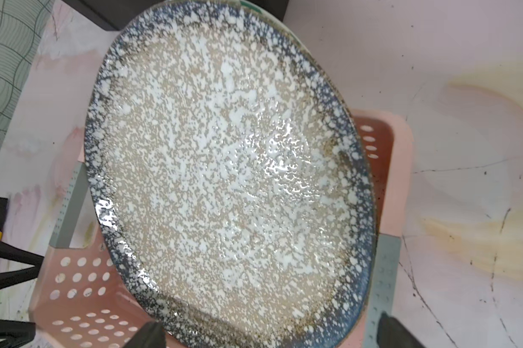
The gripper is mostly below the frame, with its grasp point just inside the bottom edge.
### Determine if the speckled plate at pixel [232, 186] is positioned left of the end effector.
yes

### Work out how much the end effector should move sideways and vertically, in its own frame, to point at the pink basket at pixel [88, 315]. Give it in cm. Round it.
Shift 17 cm to the left and 15 cm down.

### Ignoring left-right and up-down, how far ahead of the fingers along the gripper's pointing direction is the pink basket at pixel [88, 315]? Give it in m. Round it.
The pink basket at pixel [88, 315]: 0.13 m.

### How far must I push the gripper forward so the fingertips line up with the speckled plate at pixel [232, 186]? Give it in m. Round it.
Roughly 0.13 m.

